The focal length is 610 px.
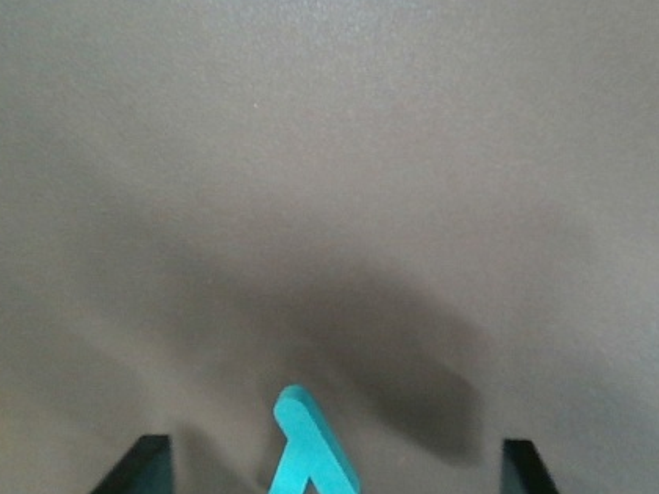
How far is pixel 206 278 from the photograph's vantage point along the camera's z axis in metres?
0.160

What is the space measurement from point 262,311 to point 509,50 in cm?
9.0

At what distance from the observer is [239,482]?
169 mm

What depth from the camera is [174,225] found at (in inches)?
6.23

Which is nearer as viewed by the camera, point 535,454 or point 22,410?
point 535,454

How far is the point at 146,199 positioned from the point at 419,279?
0.237 feet

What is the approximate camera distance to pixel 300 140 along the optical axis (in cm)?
15.2

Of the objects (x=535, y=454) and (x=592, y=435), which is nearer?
(x=535, y=454)

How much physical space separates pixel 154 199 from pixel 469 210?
3.14 inches

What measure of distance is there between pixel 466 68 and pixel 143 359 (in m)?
0.112

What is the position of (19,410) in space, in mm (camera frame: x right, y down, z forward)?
(-83, 44, 171)

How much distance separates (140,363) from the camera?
0.543ft

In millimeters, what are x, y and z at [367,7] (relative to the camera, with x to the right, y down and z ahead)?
(9, -58, 145)

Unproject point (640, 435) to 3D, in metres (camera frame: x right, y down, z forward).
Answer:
(0.083, 0.050, 0.156)

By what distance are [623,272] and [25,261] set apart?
15.4 centimetres

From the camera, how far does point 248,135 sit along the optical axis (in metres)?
0.153

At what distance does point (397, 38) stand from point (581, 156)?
5.4 centimetres

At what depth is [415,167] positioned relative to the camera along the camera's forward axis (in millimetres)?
150

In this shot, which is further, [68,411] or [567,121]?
[68,411]

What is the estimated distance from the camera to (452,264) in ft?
0.502

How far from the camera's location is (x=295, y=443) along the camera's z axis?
157 mm
